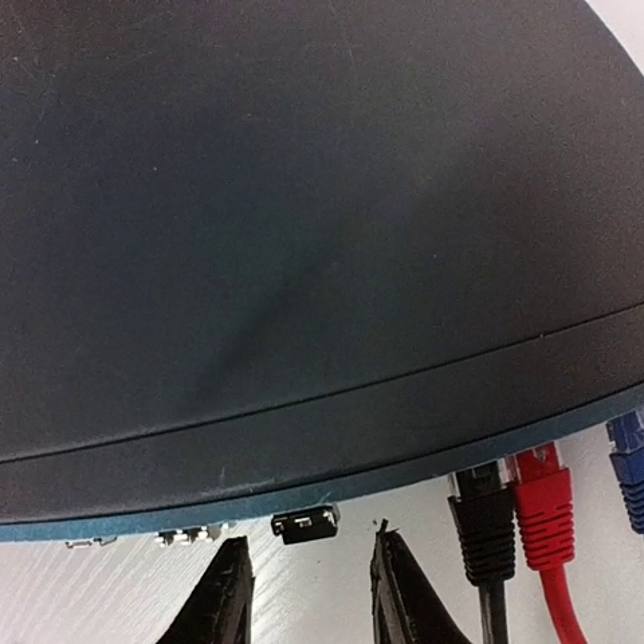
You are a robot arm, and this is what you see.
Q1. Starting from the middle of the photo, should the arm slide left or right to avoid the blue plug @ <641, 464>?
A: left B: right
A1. A

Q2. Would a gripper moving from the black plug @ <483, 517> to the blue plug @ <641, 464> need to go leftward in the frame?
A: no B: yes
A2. A

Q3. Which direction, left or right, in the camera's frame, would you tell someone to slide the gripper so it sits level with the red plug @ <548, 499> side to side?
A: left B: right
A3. B

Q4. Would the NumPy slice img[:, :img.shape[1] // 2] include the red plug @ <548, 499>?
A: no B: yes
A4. A

